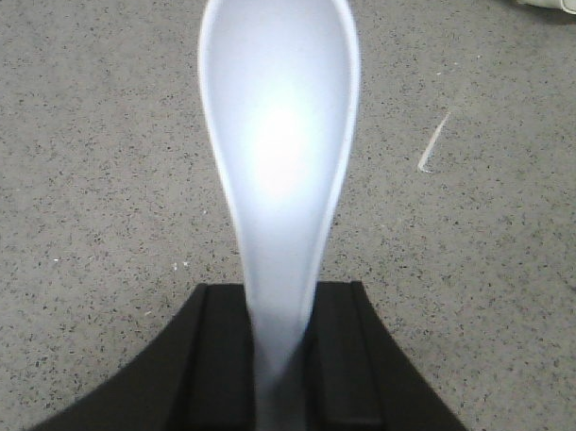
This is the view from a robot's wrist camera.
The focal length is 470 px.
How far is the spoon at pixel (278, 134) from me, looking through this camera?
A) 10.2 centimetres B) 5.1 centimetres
A)
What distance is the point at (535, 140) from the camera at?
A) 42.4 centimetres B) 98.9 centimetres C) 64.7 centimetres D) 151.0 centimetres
A)
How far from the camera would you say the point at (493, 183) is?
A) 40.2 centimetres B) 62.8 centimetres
A)
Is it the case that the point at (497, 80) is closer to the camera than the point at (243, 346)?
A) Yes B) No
B)
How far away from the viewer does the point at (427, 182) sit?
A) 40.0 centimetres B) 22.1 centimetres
A)
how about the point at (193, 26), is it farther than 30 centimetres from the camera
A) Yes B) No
A)
